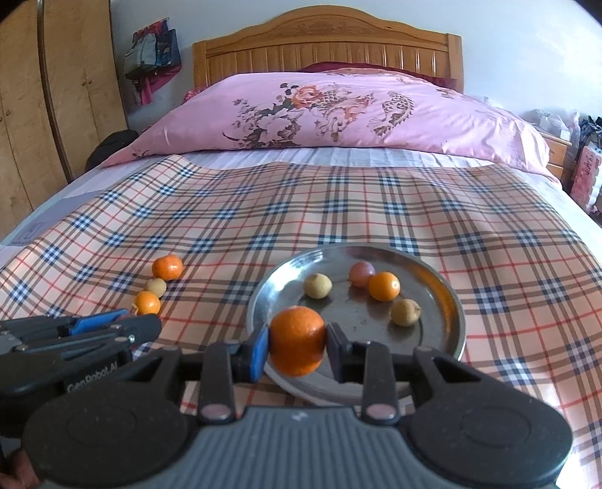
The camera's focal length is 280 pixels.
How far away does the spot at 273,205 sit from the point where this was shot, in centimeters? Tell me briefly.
The range from the camera to the spot at 273,205 is 49.3cm.

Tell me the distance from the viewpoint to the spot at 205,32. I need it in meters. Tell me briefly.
The spot at 205,32 sits 1.528m from the camera.

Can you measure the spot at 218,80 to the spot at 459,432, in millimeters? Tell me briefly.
The distance separating the spot at 218,80 and the spot at 459,432 is roughly 2329mm.

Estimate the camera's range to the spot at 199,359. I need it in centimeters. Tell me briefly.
From the lens, the spot at 199,359 is about 8.5cm away.

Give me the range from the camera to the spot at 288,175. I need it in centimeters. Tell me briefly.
The depth of the spot at 288,175 is 58.3cm.

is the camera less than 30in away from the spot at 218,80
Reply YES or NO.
NO

